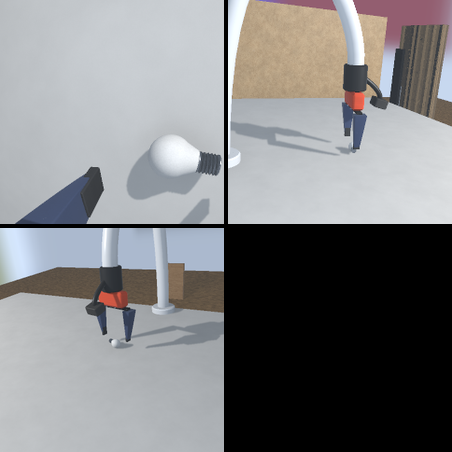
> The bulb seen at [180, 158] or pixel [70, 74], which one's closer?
The bulb seen at [180, 158].
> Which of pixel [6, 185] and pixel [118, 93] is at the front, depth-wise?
Pixel [118, 93].
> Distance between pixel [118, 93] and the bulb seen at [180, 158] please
Roughly 58mm.
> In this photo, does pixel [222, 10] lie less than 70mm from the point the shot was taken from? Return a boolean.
False
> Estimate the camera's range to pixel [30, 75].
Roughly 158mm.
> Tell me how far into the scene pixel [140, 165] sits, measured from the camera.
Roughly 143mm.
